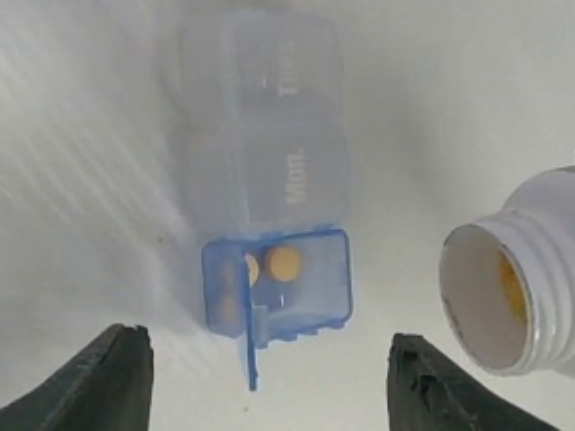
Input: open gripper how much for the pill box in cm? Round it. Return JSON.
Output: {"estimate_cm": 4}
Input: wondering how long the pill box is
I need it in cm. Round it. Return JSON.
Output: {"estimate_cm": 9}
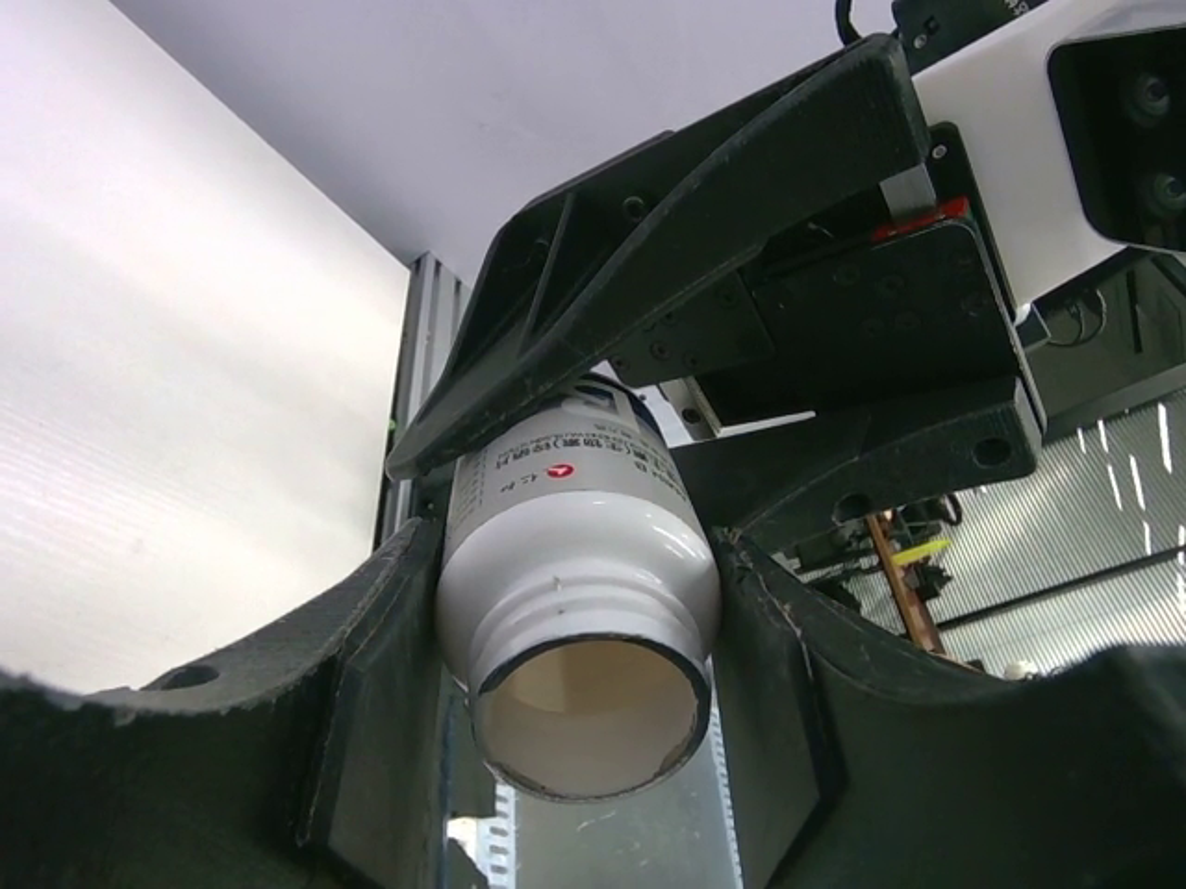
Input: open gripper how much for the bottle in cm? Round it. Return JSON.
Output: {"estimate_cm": 5}
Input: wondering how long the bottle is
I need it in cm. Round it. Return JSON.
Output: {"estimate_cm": 7}
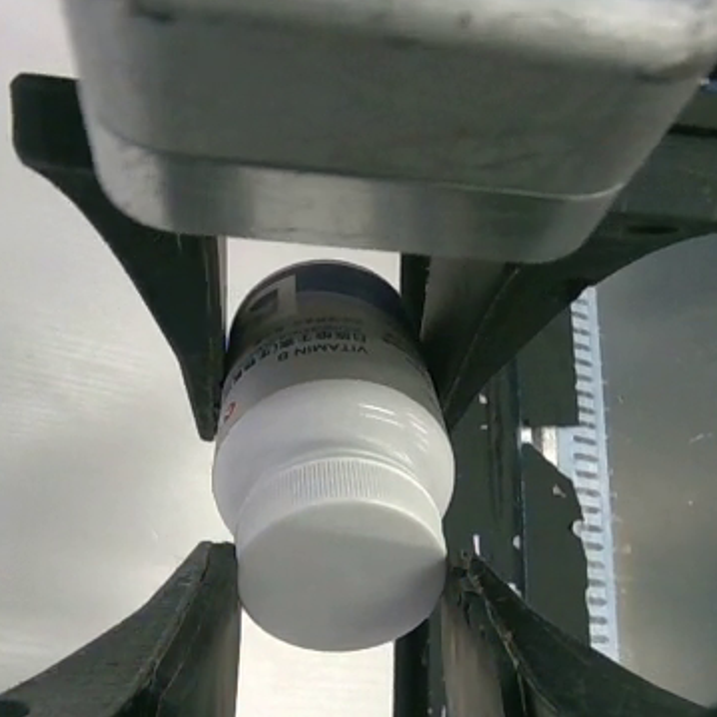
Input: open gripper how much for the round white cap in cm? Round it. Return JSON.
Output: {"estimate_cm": 4}
